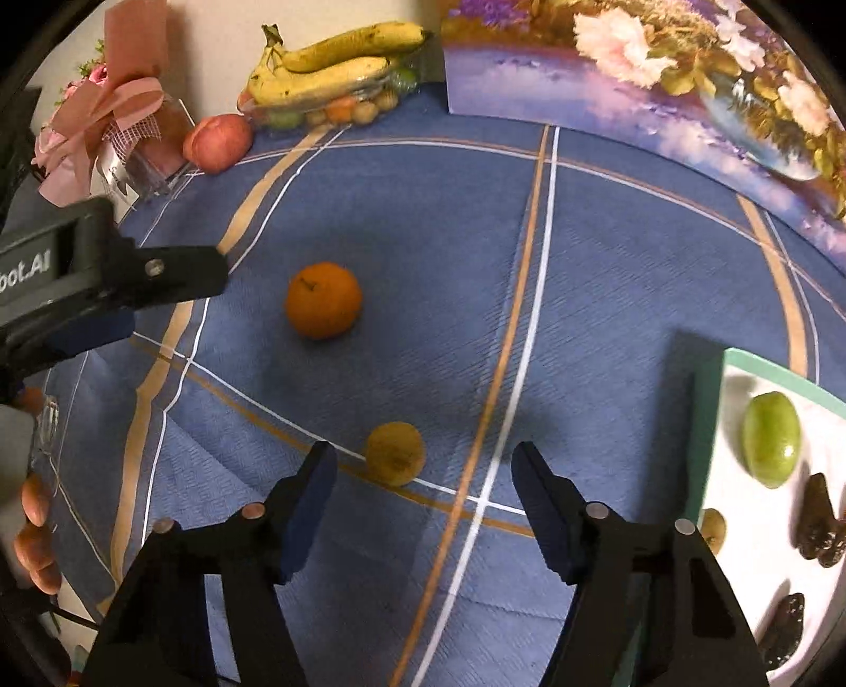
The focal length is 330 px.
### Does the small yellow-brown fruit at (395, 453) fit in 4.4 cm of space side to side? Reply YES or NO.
YES

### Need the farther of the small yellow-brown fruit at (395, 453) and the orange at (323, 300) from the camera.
orange

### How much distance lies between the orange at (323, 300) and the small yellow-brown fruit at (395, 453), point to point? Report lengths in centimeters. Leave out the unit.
7.7

